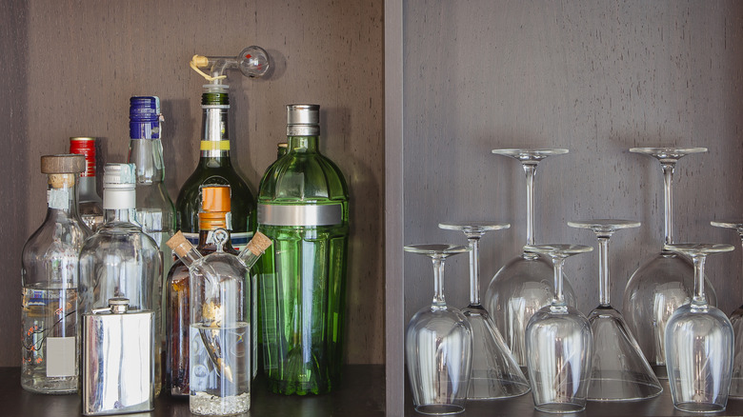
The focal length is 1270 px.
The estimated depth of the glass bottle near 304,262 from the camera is 1.28 m.
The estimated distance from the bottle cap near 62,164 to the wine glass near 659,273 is 0.62 m.
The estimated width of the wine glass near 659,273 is 0.08 m.
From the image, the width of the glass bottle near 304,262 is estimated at 0.08 m.
